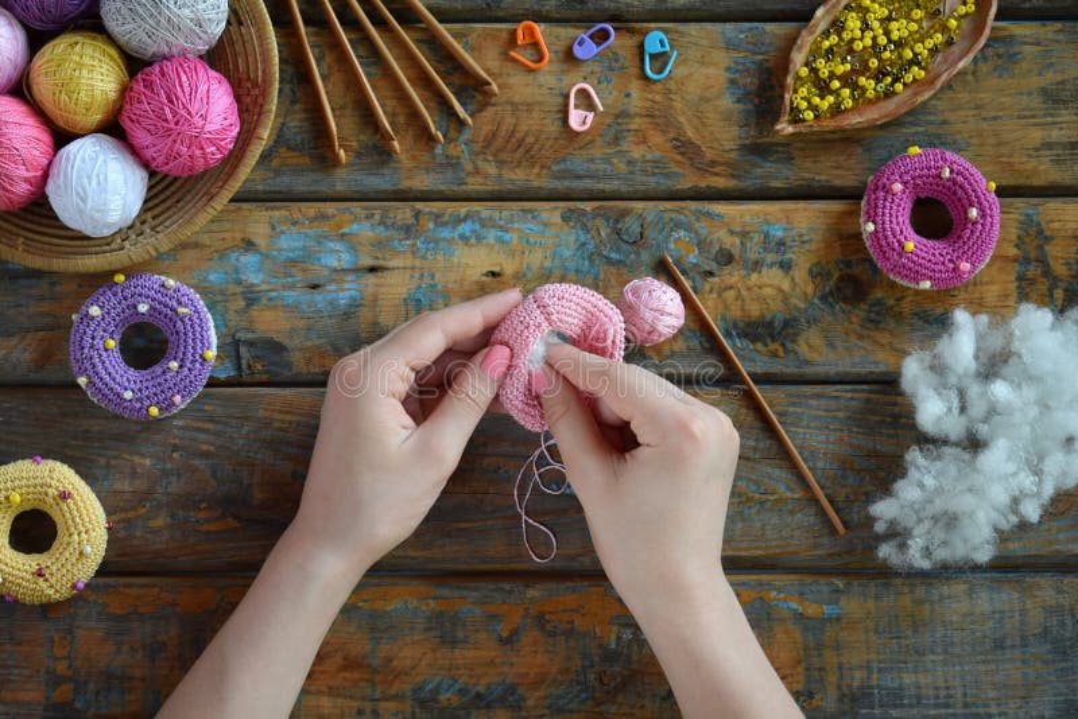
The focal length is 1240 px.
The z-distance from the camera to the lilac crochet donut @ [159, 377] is 585 millimetres.
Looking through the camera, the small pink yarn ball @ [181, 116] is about 550 millimetres away.
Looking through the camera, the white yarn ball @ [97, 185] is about 552 millimetres away.
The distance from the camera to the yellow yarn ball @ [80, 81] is 555 millimetres.
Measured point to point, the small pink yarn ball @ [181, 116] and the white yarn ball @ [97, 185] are 49 millimetres apart.
